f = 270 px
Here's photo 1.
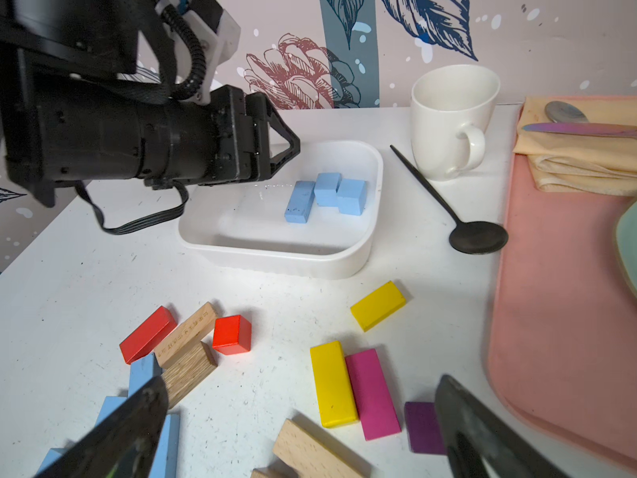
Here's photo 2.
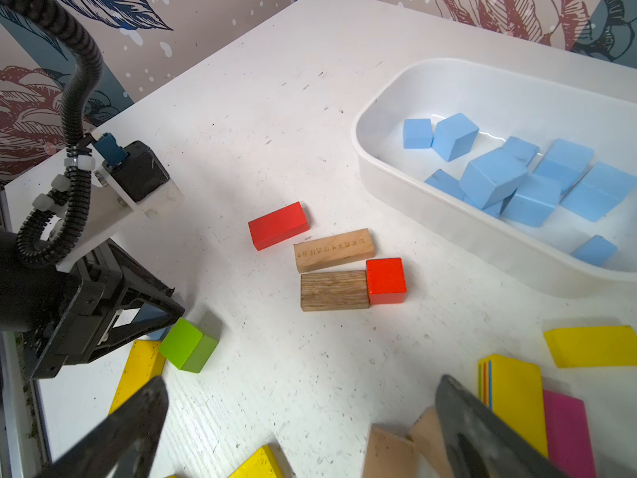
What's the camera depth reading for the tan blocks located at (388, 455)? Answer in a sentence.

The camera is separated from the tan blocks located at (388, 455) by 17 cm.

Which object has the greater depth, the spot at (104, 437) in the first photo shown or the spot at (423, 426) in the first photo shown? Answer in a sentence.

Checking the spot at (104, 437) in the first photo shown against the spot at (423, 426) in the first photo shown, the farther from the camera turns out to be the spot at (423, 426) in the first photo shown.

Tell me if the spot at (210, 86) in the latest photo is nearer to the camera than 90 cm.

yes

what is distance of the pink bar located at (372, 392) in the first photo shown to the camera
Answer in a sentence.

The distance from the camera to the pink bar located at (372, 392) in the first photo shown comes out to 23 cm.

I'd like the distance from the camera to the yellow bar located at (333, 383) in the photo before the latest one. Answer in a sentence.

The range from the camera to the yellow bar located at (333, 383) in the photo before the latest one is 23 cm.

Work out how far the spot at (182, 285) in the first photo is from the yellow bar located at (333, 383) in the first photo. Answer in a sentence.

The yellow bar located at (333, 383) in the first photo lies at a distance from the spot at (182, 285) in the first photo of about 24 cm.

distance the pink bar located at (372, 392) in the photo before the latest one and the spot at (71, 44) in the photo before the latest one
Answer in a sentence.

The actual distance between the pink bar located at (372, 392) in the photo before the latest one and the spot at (71, 44) in the photo before the latest one is close to 28 cm.

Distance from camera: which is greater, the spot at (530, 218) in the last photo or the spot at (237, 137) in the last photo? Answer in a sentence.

Between the spot at (530, 218) in the last photo and the spot at (237, 137) in the last photo, the more distant from the lens is the spot at (237, 137) in the last photo.

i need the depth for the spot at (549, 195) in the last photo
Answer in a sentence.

The depth at the spot at (549, 195) in the last photo is 24 cm.

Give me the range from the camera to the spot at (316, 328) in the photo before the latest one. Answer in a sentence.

The photo places the spot at (316, 328) in the photo before the latest one at a depth of 28 cm.

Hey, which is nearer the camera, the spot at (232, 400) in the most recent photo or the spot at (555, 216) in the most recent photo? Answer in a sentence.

Between the spot at (232, 400) in the most recent photo and the spot at (555, 216) in the most recent photo, the one more in the foreground is the spot at (232, 400) in the most recent photo.

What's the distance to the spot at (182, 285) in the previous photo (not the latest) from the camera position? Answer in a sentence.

The spot at (182, 285) in the previous photo (not the latest) sits 35 cm from the camera.

